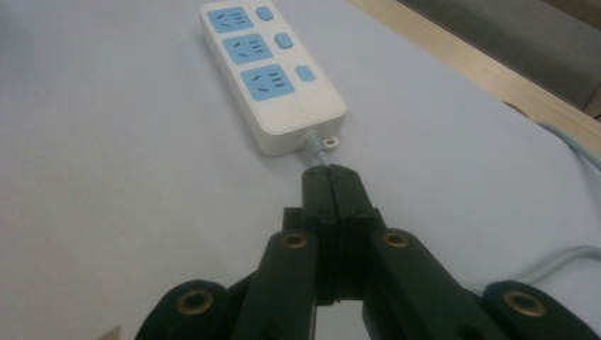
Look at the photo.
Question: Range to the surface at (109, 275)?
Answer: Approx. 18.1 centimetres.

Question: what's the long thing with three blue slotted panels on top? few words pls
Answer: a power strip

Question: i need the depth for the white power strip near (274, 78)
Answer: Approx. 24.2 centimetres.

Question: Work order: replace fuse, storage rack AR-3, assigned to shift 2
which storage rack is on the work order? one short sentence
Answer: The work order lists storage rack AR-3.

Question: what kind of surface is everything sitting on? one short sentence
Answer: It's sitting on a plain, pale grey-white flat surface.

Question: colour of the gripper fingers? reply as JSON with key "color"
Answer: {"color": "black"}

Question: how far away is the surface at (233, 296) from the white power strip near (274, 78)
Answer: Approx. 20.4 centimetres.

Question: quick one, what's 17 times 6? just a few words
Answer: 102

